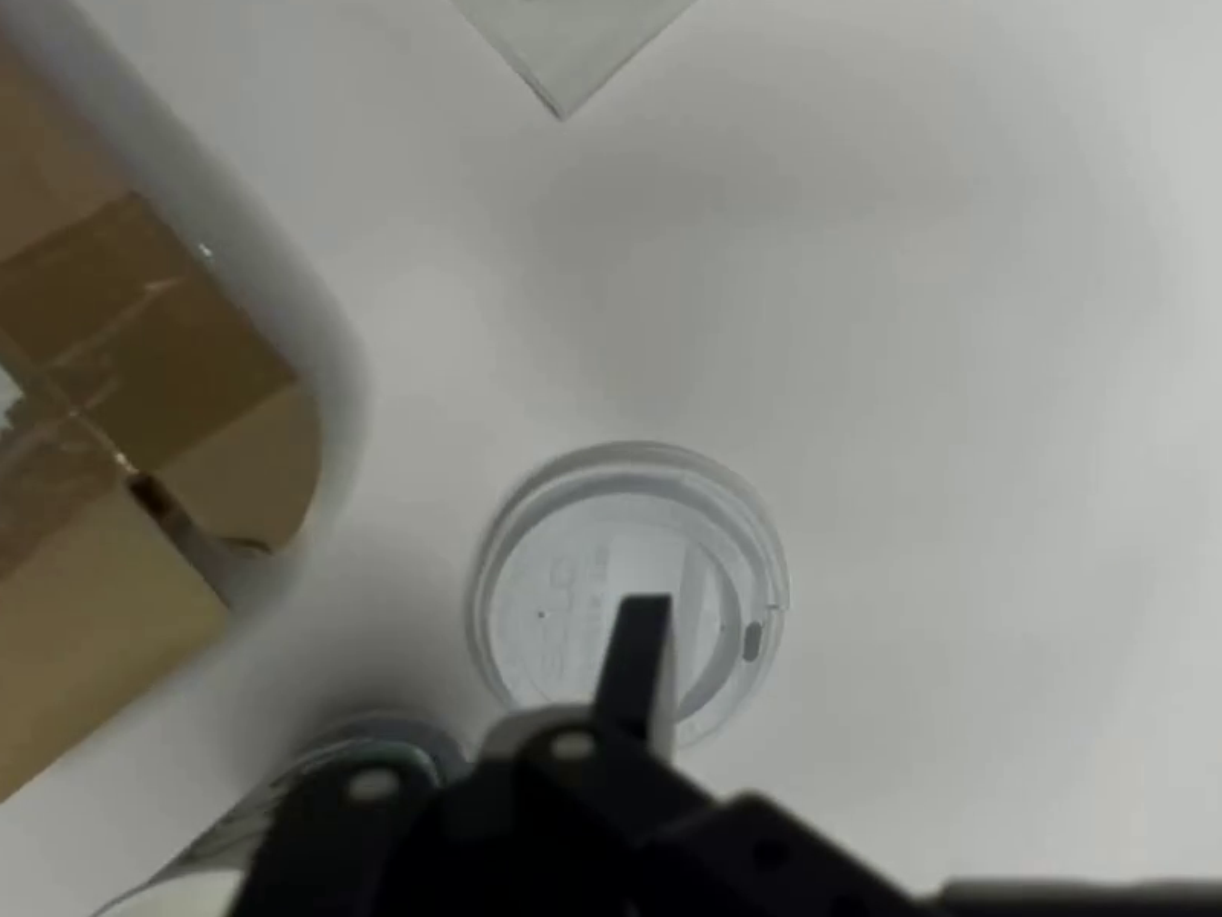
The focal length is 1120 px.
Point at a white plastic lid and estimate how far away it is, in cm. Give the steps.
Position in the image: (634, 518)
Edge pixels: (483, 553), (782, 617)
Size in the image = sqrt((782 - 483)^2 + (617 - 553)^2) = 306 px
True size ≈ 8.6 cm
Distance from the camera = focal length * true size / size in the image = 1120 * 8.6 / 306 = 31.5 cm
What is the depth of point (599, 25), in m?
0.277
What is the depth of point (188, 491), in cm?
24.7
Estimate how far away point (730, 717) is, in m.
0.328
